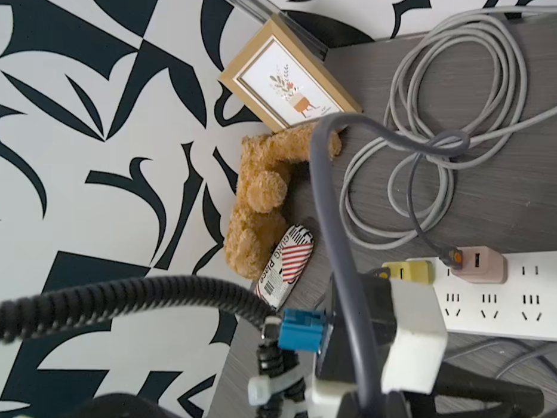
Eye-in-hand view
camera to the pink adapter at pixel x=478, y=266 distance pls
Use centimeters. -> Roughly 34.2 centimeters.
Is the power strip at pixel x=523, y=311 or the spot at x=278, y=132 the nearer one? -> That would be the power strip at pixel x=523, y=311.
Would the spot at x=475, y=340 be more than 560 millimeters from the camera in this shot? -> No
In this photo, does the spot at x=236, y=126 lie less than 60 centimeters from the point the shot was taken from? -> No
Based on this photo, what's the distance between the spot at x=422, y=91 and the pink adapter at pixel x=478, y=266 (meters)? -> That's roughly 0.290 meters.
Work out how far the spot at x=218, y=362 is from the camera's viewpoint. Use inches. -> Around 33.7 inches.
